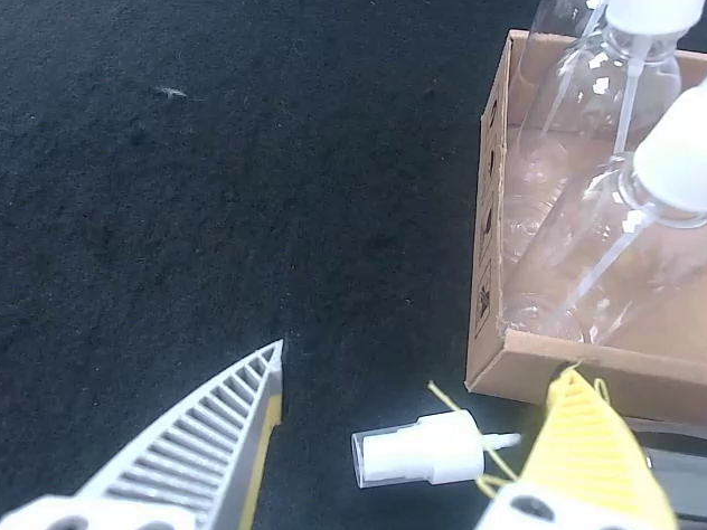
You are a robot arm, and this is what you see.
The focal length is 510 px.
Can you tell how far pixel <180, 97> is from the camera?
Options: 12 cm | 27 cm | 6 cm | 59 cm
27 cm

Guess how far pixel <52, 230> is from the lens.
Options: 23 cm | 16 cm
23 cm

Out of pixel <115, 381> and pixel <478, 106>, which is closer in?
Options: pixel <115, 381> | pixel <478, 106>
pixel <115, 381>

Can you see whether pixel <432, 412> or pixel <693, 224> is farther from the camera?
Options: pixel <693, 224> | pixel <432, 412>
pixel <432, 412>

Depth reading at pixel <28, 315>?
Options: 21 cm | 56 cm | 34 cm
21 cm

